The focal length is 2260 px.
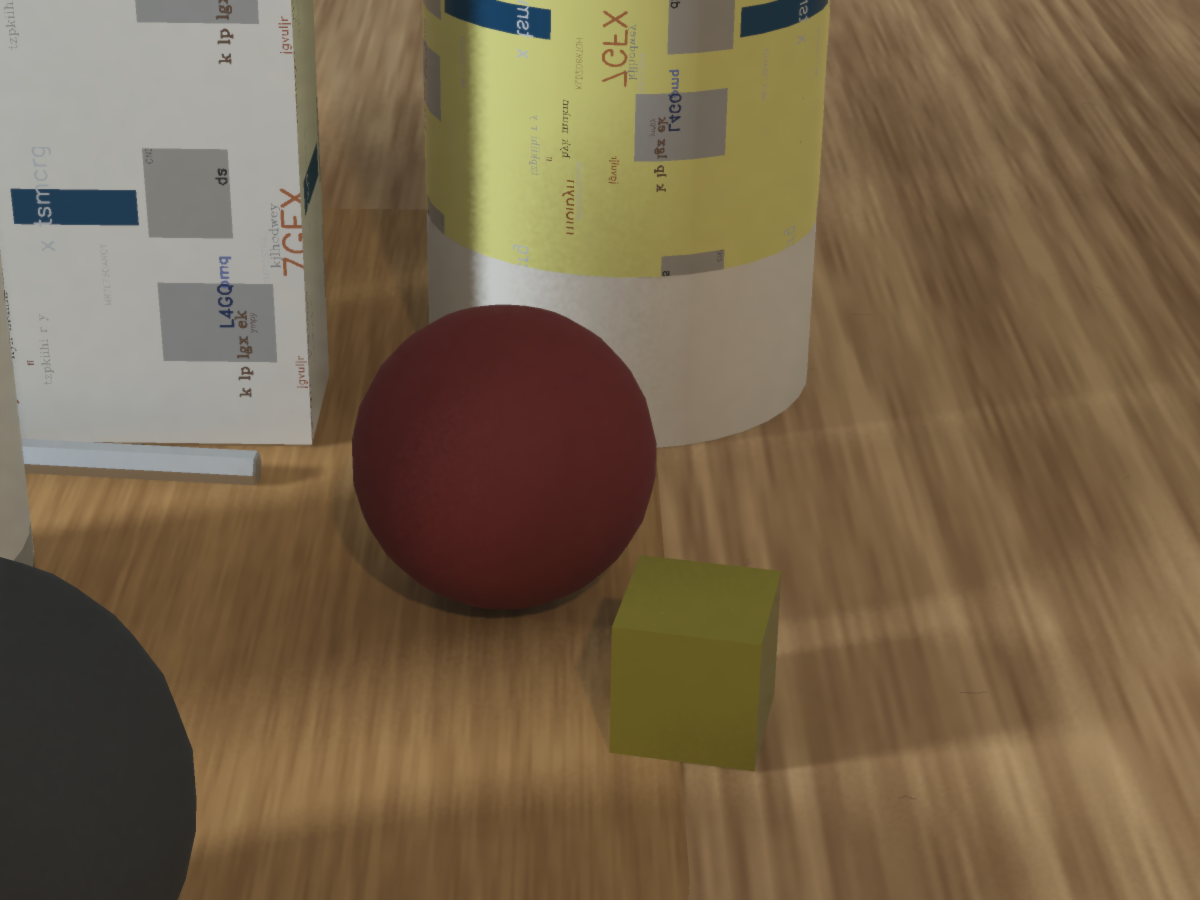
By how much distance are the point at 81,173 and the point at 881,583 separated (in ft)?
0.593

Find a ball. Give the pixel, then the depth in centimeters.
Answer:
(504, 456), 39.3 centimeters

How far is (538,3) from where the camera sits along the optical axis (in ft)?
1.470

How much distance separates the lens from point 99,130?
0.454m

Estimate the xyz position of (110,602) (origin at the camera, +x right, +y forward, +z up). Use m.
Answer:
(-0.093, 0.427, -0.029)

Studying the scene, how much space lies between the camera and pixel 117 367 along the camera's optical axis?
0.478 meters

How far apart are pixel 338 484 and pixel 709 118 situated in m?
0.108

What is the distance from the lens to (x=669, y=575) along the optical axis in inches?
15.32

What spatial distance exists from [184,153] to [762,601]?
0.159 meters

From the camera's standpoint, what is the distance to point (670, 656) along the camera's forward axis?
374 millimetres

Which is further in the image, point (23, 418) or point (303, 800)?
point (23, 418)

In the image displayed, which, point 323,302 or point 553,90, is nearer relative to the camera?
point 553,90

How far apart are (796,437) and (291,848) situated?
0.177 meters

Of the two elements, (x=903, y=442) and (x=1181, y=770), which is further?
(x=903, y=442)

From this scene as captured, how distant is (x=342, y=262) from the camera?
0.582 meters

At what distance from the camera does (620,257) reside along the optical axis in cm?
46.8

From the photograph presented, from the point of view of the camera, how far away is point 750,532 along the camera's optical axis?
0.456 metres

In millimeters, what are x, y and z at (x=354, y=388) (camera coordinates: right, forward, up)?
(-56, 514, 14)
